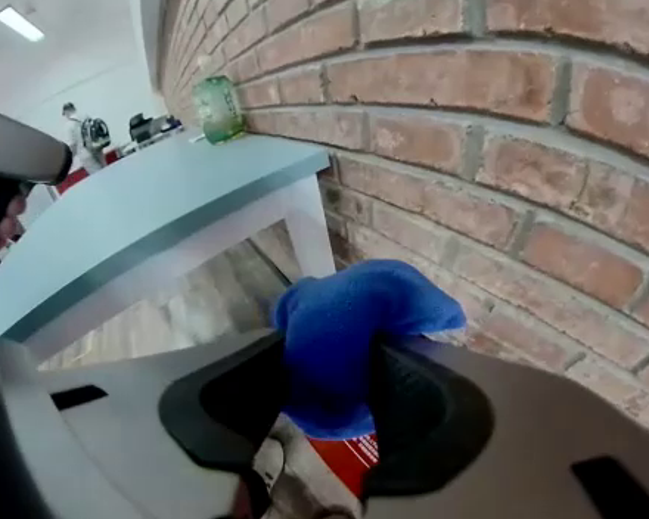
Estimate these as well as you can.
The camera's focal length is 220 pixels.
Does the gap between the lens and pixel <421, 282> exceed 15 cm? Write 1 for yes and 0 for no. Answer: 0
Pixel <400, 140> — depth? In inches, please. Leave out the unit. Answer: 7.9
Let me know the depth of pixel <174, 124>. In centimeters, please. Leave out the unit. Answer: 170.0
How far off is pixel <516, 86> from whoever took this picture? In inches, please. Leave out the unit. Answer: 3.7
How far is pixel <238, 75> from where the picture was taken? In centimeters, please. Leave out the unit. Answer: 37.8
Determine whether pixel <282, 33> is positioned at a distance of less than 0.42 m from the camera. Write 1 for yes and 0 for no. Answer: 1
